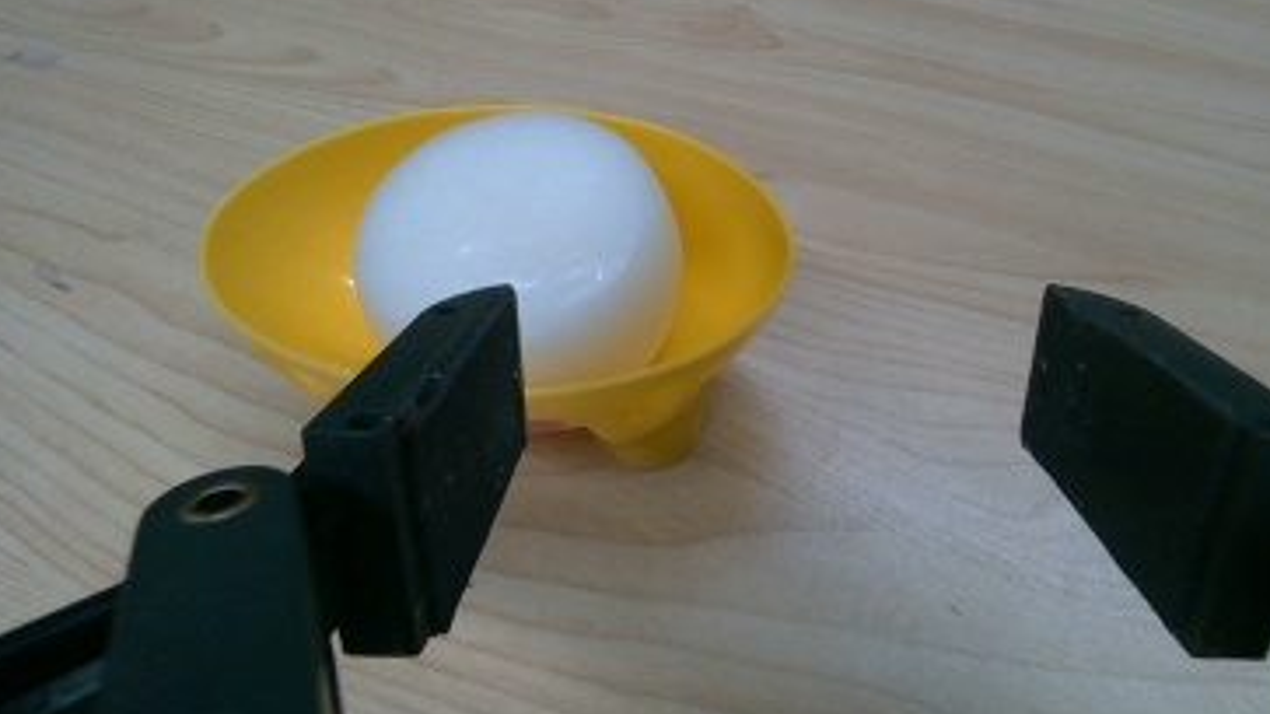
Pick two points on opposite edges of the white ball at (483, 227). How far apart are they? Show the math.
Real size ≈ 6.5 cm
Edges: (374, 194), (678, 288)
Size in the image = sqrt((678 - 374)^2 + (288 - 194)^2) = 318 px
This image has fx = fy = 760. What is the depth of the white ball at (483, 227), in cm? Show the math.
Distance = focal length * real size / size in the image = 760 * 6.5 / 318 = 15.5 cm
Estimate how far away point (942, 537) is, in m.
0.173
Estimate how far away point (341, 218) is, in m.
0.182
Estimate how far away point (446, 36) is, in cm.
28.8
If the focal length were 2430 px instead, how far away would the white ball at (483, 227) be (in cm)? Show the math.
Distance = focal length * real size / size in the image = 2430 * 6.5 / 318 = 49.7 cm
